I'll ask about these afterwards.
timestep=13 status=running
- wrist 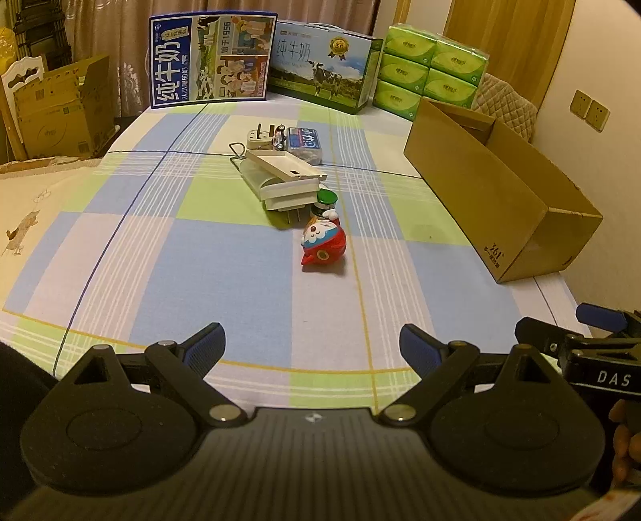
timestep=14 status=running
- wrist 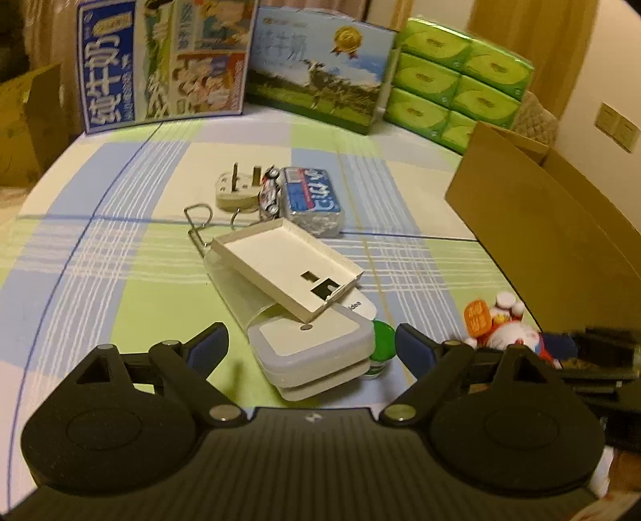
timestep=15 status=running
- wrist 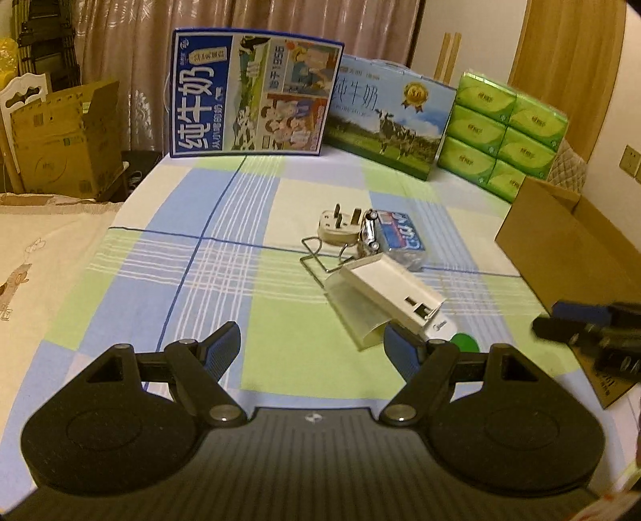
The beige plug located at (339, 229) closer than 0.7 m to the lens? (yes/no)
yes
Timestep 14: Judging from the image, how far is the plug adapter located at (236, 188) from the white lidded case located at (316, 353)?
0.203 m
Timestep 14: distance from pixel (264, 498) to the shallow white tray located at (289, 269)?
0.184 m
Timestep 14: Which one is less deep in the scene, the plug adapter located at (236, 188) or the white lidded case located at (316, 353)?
the white lidded case
